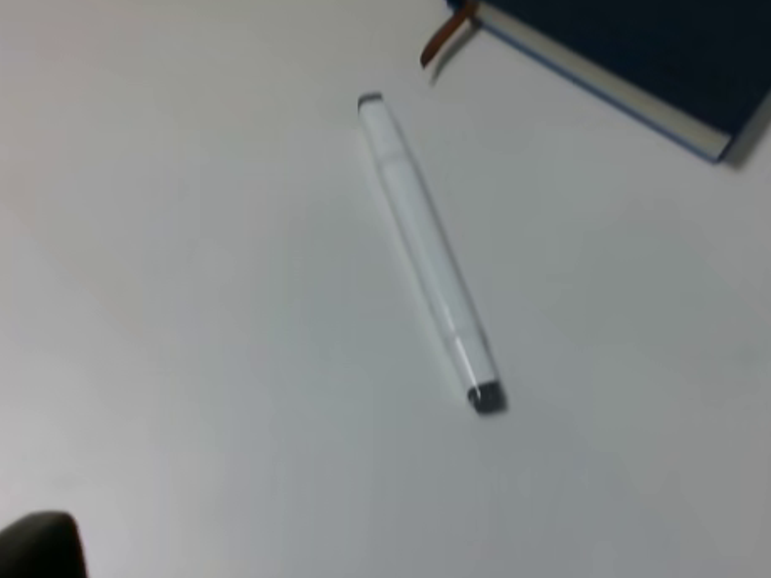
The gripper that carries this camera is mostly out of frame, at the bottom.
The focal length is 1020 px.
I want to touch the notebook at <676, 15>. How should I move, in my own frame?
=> right 9.3 centimetres, up 2.0 centimetres, forward 39.7 centimetres
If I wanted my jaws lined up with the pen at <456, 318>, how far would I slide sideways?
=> left 0.9 centimetres
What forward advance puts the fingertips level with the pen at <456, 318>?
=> 27.9 centimetres
